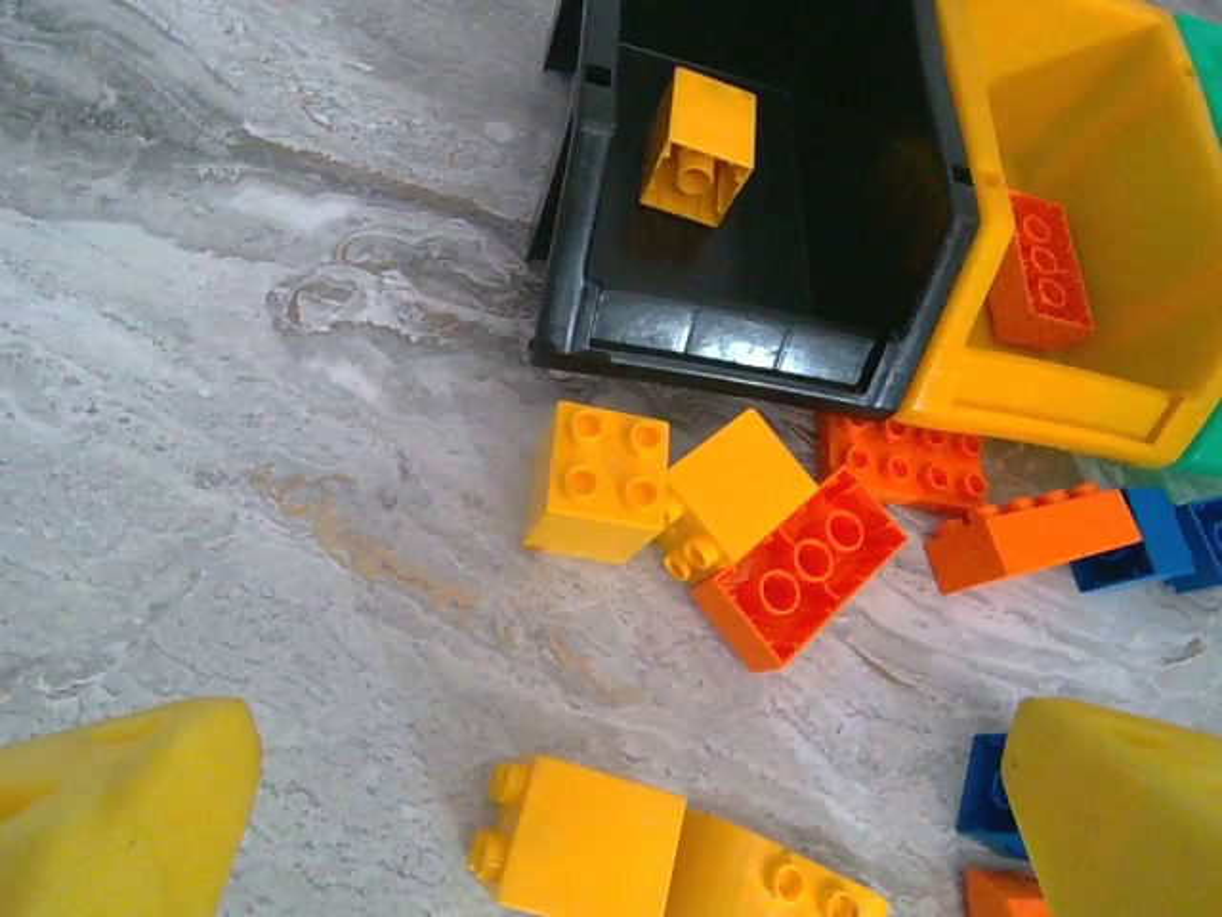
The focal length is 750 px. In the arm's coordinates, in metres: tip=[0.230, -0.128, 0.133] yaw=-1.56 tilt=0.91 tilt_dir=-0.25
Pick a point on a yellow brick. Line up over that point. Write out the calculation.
Yellow brick: pixel (583, 841)
Going straight down, the gripper lands at: (503, 766)
Gap right in the image ~ 0.019 m
Gap up in the image ~ -0.016 m
Image right, in the arm's axes = (cos(yaw), sin(yaw)) = (cos(-1.56), sin(-1.56)) = (0.011, -1.000)
Image up, in the arm's axes = (-sin(yaw), cos(yaw)) = (1.000, 0.011)
Move = gap right * image right + gap up * image up = 0.019 * (0.011, -1.000) + (-0.016) * (1.000, 0.011) = (-0.016, -0.019) m
New position = tip + move = (0.230, -0.128) + (-0.016, -0.019) = (0.214, -0.147) m
Length of the move = sqrt((-0.016)**2 + (-0.019)**2) = 0.025 m
Lined up already (within 0.02 m)? 0.025 >= 0.02, so no
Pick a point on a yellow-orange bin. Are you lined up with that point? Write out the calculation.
Yellow-orange bin: pixel (1083, 115)
Going straight down, the gripper lands at: (503, 766)
Gap right in the image ~ 0.230 m
Gap up in the image ~ 0.263 m
Image right, in the arm's axes = (cos(yaw), sin(yaw)) = (cos(-1.56), sin(-1.56)) = (0.011, -1.000)
Image up, in the arm's axes = (-sin(yaw), cos(yaw)) = (1.000, 0.011)
Move = gap right * image right + gap up * image up = 0.230 * (0.011, -1.000) + 0.263 * (1.000, 0.011) = (0.266, -0.227) m
New position = tip + move = (0.230, -0.128) + (0.266, -0.227) = (0.496, -0.355) m
Length of the move = sqrt(0.266**2 + (-0.227)**2) = 0.350 m
Lined up (within 0.02 m)? 0.350 >= 0.02, so no
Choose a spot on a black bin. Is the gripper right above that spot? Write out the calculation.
Black bin: pixel (854, 237)
Going straight down, the gripper lands at: (503, 766)
Gap right in the image ~ 0.111 m
Gap up in the image ~ 0.174 m
Image right, in the arm's axes = (cos(yaw), sin(yaw)) = (cos(-1.56), sin(-1.56)) = (0.011, -1.000)
Image up, in the arm's axes = (-sin(yaw), cos(yaw)) = (1.000, 0.011)
Move = gap right * image right + gap up * image up = 0.111 * (0.011, -1.000) + 0.174 * (1.000, 0.011) = (0.175, -0.109) m
New position = tip + move = (0.230, -0.128) + (0.175, -0.109) = (0.405, -0.237) m
Length of the move = sqrt(0.175**2 + (-0.109)**2) = 0.206 m
Lined up (within 0.02 m)? 0.206 >= 0.02, so no
